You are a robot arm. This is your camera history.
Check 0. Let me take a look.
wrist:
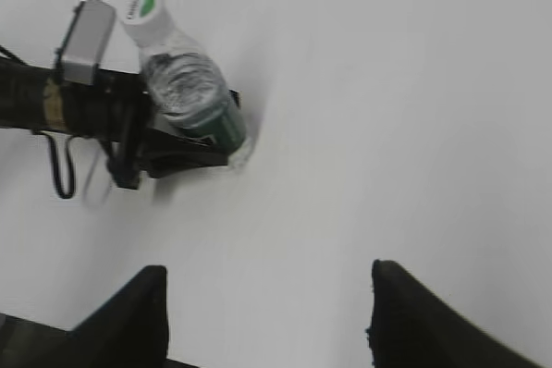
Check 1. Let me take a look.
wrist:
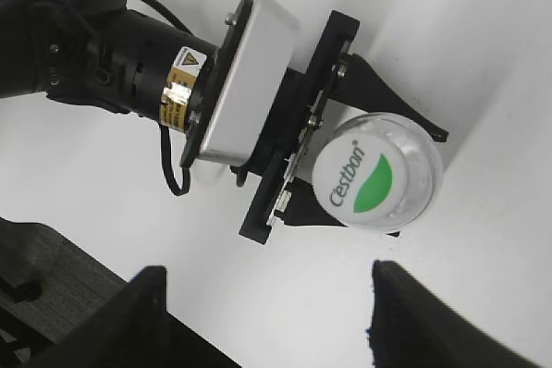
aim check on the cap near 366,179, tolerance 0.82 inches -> No.
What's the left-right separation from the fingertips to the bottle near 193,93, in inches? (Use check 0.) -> Left 2.1 inches.
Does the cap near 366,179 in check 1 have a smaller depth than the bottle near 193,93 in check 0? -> Yes.
